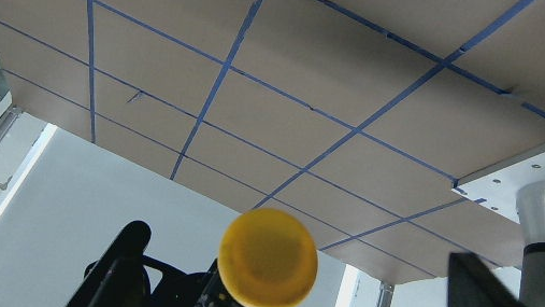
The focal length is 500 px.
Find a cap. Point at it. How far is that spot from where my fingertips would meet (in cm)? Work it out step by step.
Where the fingertips would meet: pixel (292, 266), depth ~ 16.0 cm
Cap: pixel (267, 255), depth ~ 20.1 cm
Forward = object depth - fingertip depth = 20.1 - 16.0 = 4.1 cm
Right of the fingertips ~ -0.7 cm
Down from the fingertips ~ 1.0 cm
Total distance = sqrt(forward**2 + right**2 + down**2) = sqrt(4.1**2 + (-0.7)**2 + 1.0**2) = 4.3 cm
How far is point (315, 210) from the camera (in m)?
1.200
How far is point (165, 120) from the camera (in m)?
1.079
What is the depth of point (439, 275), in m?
1.254
